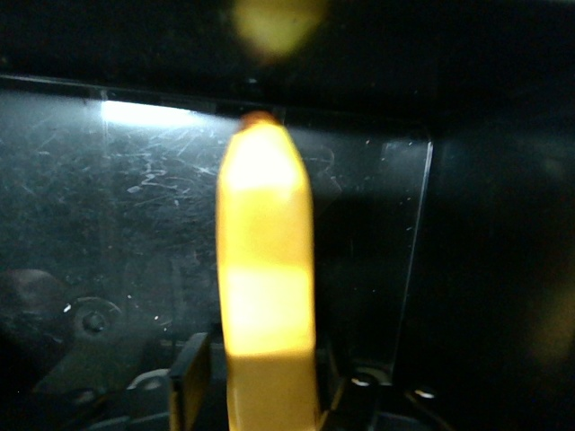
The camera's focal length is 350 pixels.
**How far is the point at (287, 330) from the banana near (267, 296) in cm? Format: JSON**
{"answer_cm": 1.5}

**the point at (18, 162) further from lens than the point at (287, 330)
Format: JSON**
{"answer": true}

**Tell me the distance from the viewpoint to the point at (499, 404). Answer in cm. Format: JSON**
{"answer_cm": 11.6}

